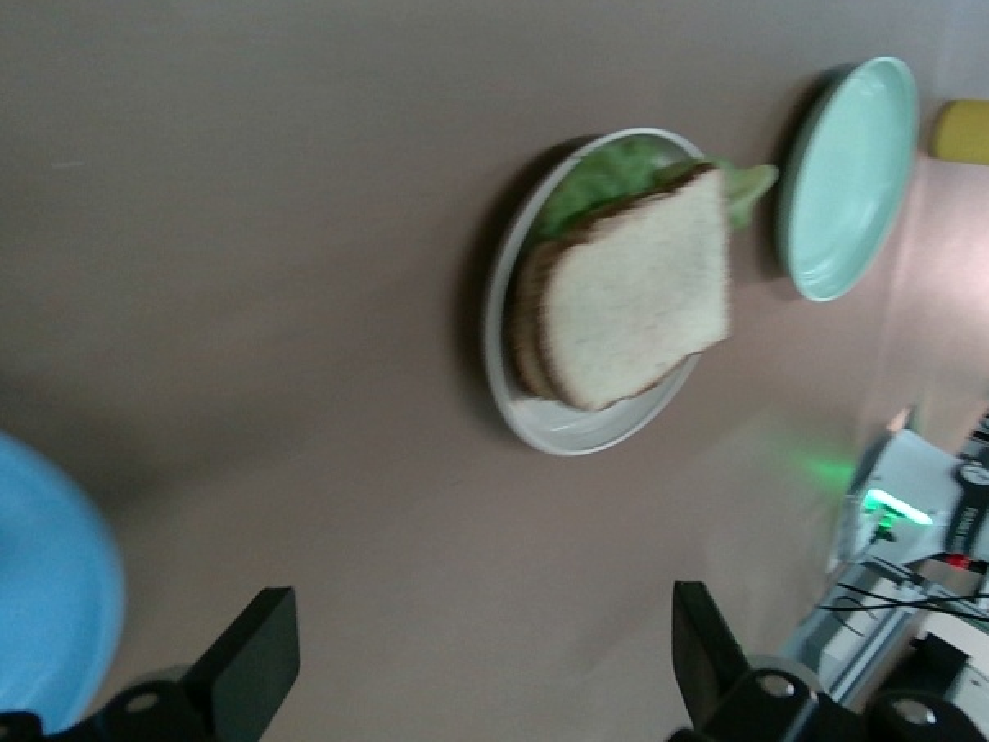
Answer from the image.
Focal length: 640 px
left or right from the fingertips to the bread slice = right
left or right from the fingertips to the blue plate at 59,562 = left
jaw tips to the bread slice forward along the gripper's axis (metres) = 0.177
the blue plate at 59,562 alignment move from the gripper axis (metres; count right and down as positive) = [-0.164, 0.020]
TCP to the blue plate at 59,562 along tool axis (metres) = 0.067
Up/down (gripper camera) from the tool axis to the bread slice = up
